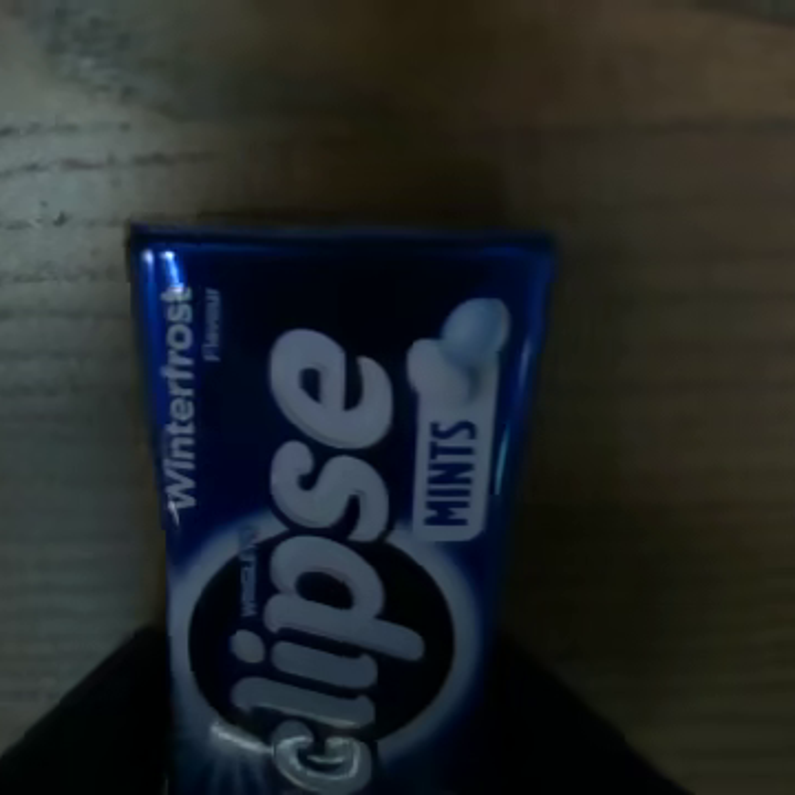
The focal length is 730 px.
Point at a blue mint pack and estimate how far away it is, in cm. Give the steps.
Pixel: (338, 345)
Edge pixels: (162, 511), (509, 511)
Span in pixels = 509 - 162 = 347 px
Physical span ≈ 3.1 cm
Distance = focal length × physical span / span in pixels = 730 × 3.1 / 347 = 6.5 cm
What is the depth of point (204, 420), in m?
0.063
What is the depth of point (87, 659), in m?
0.098
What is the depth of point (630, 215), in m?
0.084
